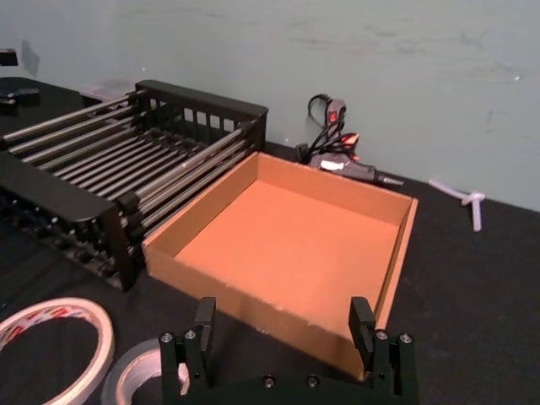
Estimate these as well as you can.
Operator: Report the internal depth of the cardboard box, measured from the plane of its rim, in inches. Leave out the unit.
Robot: 1.5
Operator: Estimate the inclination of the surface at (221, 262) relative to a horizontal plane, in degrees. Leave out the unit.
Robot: 1
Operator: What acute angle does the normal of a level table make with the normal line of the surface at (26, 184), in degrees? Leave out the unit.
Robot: 3
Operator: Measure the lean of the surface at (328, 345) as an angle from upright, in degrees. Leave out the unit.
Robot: 0
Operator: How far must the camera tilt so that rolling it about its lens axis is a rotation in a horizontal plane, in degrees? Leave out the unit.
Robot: 55
